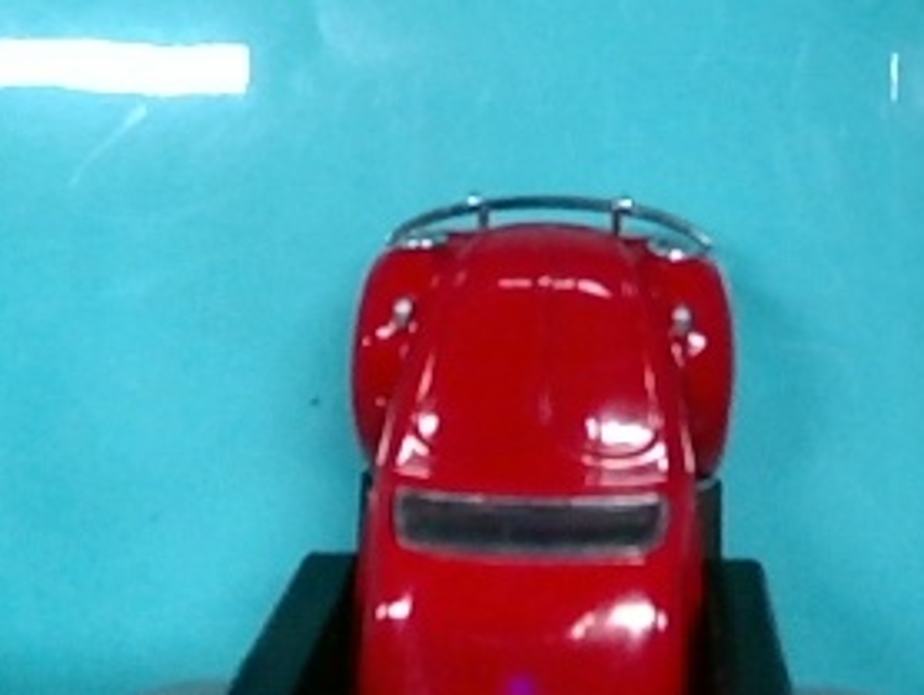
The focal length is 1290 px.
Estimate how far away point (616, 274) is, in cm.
14.9
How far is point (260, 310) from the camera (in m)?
0.18
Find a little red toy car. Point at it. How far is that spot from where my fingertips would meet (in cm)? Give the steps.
Where the fingertips would meet: pixel (539, 635), depth: about 16.4 cm
Little red toy car: pixel (533, 593), depth: about 13.2 cm
Forward = object depth - fingertip depth = 13.2 - 16.4 = -3.2 cm
Right of the fingertips: about 0.2 cm
Down from the fingertips: about -1.6 cm
Total distance = sqrt(forward^2 + right^2 + down^2) = sqrt((-3.2)^2 + 0.2^2 + (-1.6)^2) = 3.6 cm
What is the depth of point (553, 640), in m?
0.13
